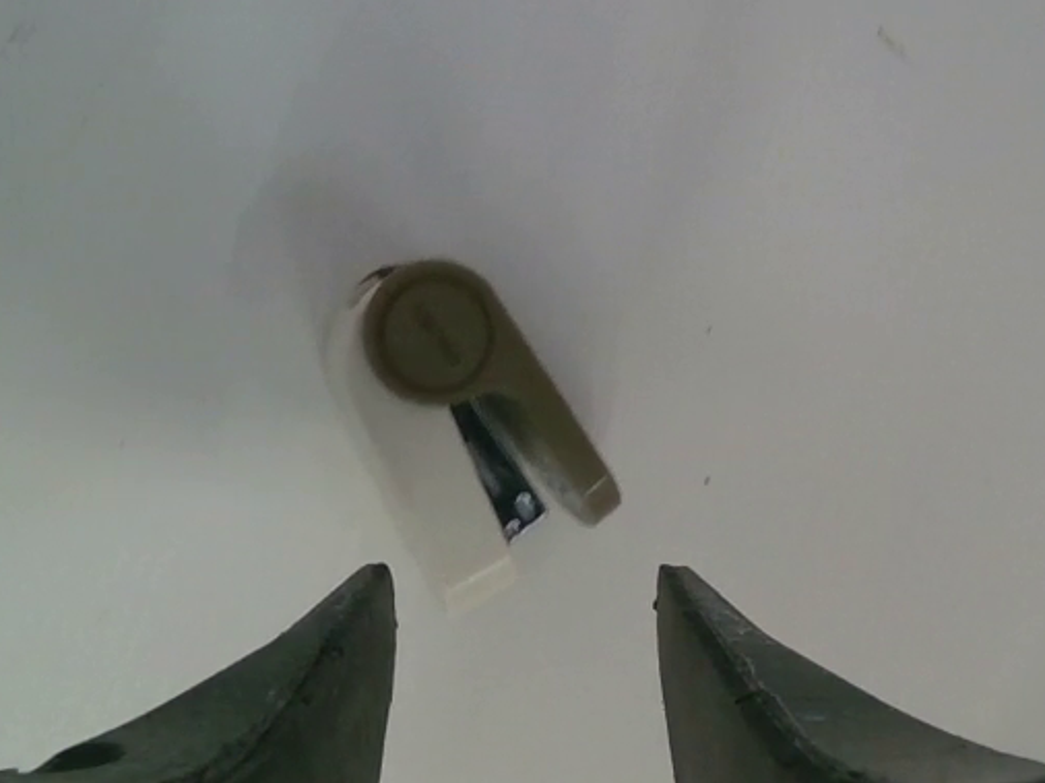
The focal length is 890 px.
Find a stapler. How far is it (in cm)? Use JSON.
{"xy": [467, 430], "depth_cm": 17.1}
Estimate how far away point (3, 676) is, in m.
0.16
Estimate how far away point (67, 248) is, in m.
0.16
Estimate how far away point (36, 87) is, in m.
0.15
